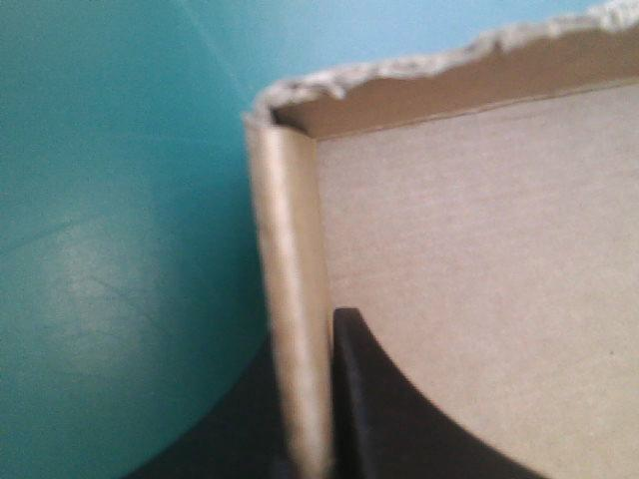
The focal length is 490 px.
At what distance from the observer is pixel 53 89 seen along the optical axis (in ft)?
0.476

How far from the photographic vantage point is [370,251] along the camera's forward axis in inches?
6.22

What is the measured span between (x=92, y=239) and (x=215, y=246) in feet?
0.122

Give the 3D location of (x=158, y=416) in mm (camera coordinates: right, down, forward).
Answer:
(-52, 66, 163)

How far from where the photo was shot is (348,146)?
0.155m

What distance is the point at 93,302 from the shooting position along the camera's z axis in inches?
6.14

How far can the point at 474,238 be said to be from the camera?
0.527ft

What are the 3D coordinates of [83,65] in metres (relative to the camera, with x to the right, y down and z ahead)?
(-0.067, -0.043, 0.144)

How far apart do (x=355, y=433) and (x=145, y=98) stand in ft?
0.378

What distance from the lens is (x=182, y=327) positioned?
0.158 metres

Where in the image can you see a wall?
(295, 299)

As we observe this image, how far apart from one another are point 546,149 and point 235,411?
0.131 metres

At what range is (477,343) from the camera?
0.164 meters

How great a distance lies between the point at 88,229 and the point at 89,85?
4.3 centimetres

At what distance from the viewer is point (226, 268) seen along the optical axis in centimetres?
15.5
